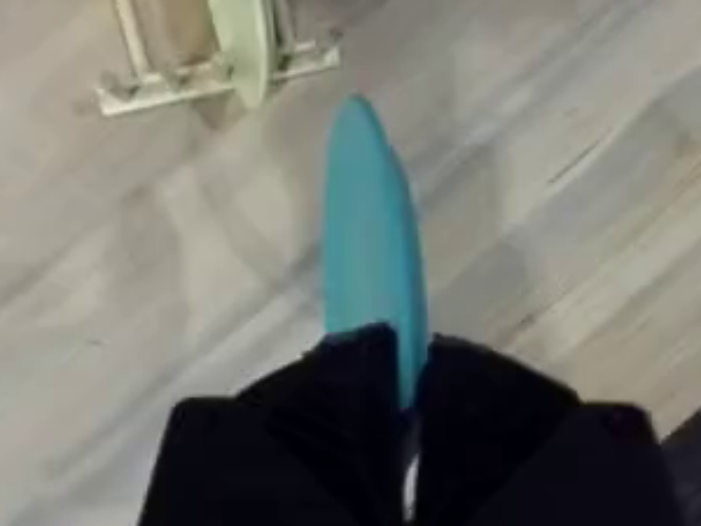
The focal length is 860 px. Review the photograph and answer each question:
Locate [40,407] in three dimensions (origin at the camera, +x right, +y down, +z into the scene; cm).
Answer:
(-16.7, 7.9, 47.1)

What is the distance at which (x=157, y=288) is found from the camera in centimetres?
47.2

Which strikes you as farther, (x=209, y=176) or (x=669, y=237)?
(x=669, y=237)

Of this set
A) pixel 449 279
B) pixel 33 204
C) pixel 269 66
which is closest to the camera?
pixel 269 66

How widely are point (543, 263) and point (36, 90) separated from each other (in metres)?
0.292

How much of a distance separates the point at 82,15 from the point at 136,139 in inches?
2.65

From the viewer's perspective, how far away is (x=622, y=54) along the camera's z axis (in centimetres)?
49.1

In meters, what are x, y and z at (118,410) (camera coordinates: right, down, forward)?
(-0.127, 0.081, 0.476)

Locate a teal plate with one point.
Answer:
(372,234)

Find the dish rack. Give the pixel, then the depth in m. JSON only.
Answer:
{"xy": [169, 24], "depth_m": 0.457}

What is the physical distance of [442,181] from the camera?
1.594 ft

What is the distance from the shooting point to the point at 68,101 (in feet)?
1.499

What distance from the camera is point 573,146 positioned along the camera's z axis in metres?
0.493

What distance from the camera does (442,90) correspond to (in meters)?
0.480

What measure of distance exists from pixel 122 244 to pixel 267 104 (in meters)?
0.108

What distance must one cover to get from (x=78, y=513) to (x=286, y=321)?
15.6 cm

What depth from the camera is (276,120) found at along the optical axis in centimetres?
47.1

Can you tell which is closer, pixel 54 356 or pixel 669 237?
pixel 54 356

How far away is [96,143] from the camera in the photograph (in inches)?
18.13
